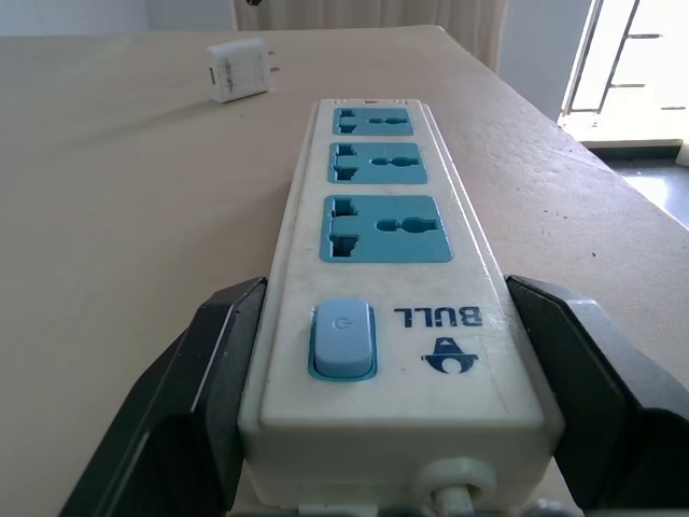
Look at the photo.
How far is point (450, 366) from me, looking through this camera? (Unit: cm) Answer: I'd estimate 7.8 centimetres.
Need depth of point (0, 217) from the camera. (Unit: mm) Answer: Roughly 192 millimetres.
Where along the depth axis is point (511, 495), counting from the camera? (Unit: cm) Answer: It's 8.0 centimetres away.
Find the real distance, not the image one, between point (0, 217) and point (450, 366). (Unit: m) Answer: Straight line: 0.214 metres.
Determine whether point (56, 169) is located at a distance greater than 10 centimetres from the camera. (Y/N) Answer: Y
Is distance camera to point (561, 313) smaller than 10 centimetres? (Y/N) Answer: Y
